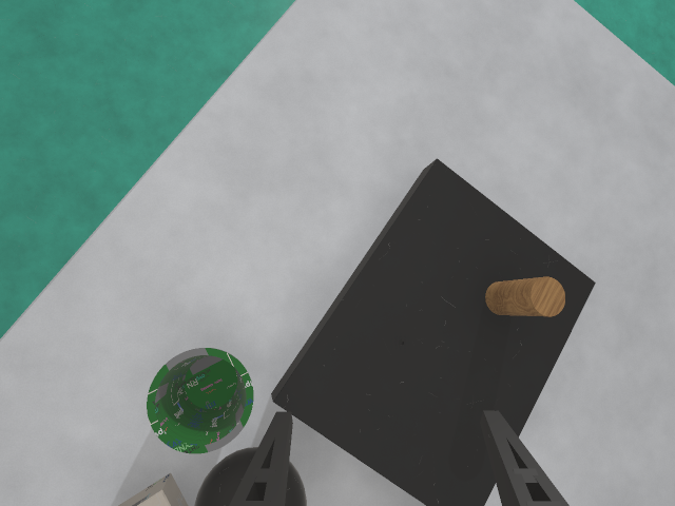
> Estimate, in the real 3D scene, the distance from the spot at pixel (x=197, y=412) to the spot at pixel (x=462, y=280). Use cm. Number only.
20.7
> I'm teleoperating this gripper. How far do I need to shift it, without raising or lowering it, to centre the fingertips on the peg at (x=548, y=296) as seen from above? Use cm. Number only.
15.1
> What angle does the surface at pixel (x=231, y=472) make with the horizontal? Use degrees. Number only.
64
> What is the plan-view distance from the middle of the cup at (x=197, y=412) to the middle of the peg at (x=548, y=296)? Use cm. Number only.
21.8
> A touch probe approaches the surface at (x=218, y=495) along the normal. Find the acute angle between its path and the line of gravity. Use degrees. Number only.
51
